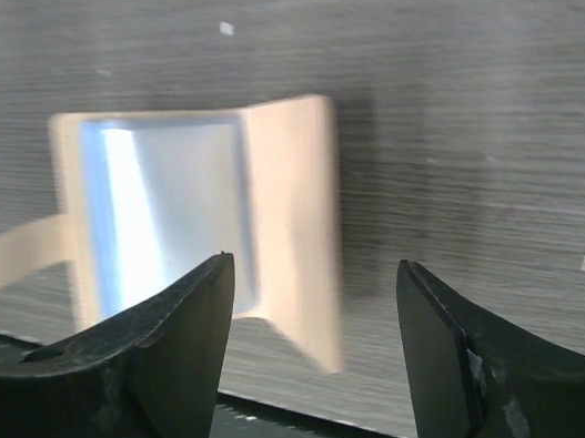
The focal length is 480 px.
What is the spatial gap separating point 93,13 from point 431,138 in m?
0.192

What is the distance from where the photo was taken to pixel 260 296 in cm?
22.1

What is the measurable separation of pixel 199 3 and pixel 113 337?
0.192 m

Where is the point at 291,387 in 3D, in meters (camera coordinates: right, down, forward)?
(0.000, 0.087, 0.248)

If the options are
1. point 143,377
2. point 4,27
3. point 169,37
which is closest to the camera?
point 143,377

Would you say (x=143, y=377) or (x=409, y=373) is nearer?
(x=143, y=377)

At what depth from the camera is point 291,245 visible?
0.204 metres

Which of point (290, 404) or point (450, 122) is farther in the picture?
point (290, 404)

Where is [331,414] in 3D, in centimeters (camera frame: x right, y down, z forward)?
(2.0, 9.8, 24.0)

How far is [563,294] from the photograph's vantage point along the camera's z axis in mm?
184

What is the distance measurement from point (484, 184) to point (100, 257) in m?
0.161

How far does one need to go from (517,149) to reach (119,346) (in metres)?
0.161

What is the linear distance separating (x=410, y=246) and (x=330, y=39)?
97mm

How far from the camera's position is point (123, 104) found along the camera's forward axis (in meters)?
0.263

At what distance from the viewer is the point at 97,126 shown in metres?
0.197

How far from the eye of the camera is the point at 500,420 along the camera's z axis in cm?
6.3

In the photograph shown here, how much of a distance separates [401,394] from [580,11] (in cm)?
17.5

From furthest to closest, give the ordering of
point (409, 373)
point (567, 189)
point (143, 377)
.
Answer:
point (567, 189), point (409, 373), point (143, 377)

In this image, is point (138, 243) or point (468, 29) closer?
point (468, 29)

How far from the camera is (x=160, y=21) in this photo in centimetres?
24.4

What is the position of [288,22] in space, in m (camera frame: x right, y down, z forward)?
(-0.002, -0.088, 0.214)

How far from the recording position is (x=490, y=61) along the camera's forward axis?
0.181m

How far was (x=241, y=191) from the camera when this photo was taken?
0.215 meters
